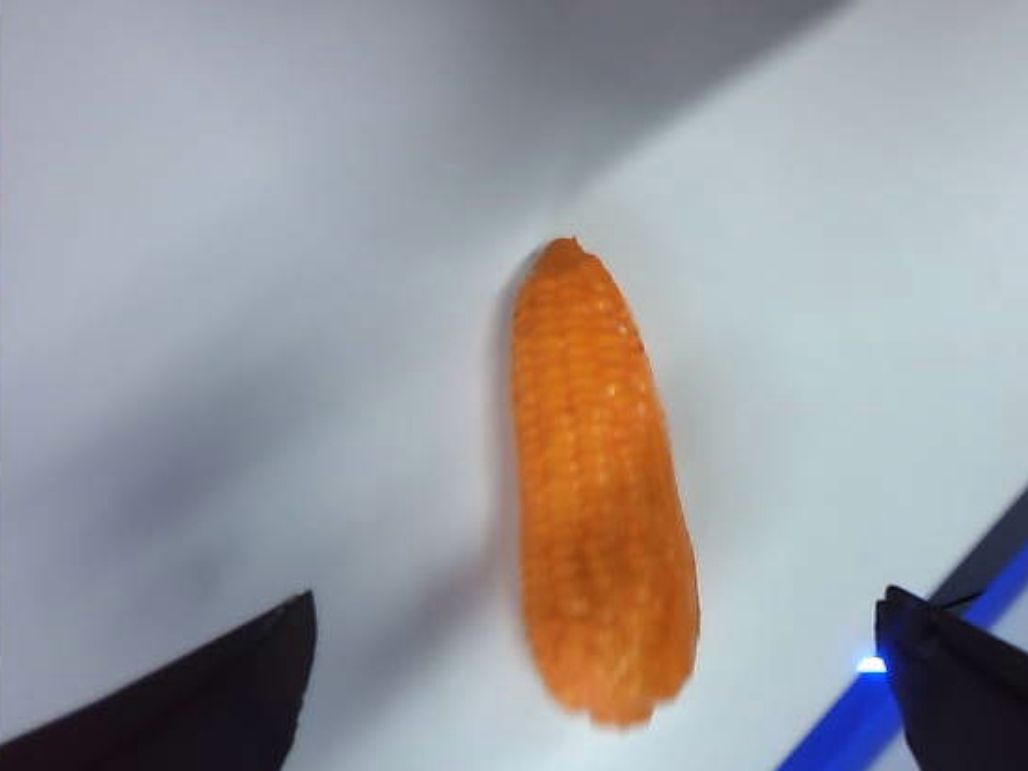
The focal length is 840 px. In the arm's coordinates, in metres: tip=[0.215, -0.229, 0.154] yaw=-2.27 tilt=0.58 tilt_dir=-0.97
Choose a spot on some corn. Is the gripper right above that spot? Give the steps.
Corn: pixel (611, 613)
Spot straight below the gripper: (542, 619)
Offset right in the image ≈ 0.017 m
Offset up in the image ≈ 0.001 m
Image right, in the arm's axes = (cos(yaw), sin(yaw)) = (cos(-2.27), sin(-2.27)) = (-0.644, -0.765)
Image up, in the arm's axes = (-sin(yaw), cos(yaw)) = (0.765, -0.644)
Move = offset right × image right + offset up × image up = 0.017 × (-0.644, -0.765) + 0.001 × (0.765, -0.644) = (-0.010, -0.014) m
Target = tip + move = (0.215, -0.229) + (-0.010, -0.014) = (0.205, -0.243) m
Length of the move = √((-0.010)² + (-0.014)²) = 0.017 m
Lined up (within 0.02 m)? 0.017 < 0.02, so yes
